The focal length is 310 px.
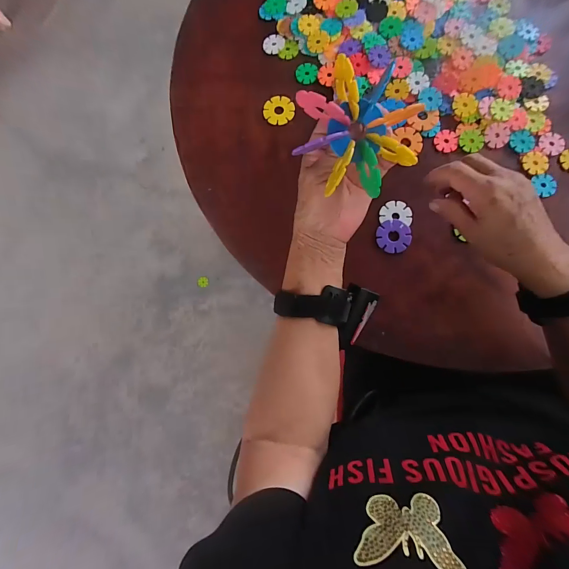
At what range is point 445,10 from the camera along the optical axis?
0.41 meters

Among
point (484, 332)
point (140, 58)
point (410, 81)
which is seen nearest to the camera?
point (484, 332)

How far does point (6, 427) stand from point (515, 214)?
1246 millimetres

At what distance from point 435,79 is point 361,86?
0.10 m

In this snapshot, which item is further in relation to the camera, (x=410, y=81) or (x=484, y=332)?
(x=410, y=81)

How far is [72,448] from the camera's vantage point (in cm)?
92.2

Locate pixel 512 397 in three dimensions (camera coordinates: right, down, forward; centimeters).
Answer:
(23.7, 11.6, 30.9)

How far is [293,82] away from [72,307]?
899mm

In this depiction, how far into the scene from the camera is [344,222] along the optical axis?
0.929 ft

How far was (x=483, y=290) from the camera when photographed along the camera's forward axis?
35.7 cm

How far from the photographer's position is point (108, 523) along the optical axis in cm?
87.9

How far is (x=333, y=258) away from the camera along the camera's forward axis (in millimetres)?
290

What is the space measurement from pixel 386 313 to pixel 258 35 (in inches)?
17.23

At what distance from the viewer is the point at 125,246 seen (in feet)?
3.26

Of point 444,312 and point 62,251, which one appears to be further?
point 62,251

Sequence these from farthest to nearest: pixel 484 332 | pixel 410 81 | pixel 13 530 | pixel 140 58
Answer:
pixel 140 58 > pixel 13 530 > pixel 410 81 > pixel 484 332

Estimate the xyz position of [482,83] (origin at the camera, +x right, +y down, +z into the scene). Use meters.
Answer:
(0.263, -0.266, 0.386)

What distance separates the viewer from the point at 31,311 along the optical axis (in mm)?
959

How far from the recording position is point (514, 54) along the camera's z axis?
0.39 m

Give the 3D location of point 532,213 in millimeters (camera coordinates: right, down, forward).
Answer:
(205, -59, 241)

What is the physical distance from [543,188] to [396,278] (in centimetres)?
22.1

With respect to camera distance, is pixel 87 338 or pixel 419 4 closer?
pixel 419 4

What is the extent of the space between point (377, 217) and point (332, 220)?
138mm
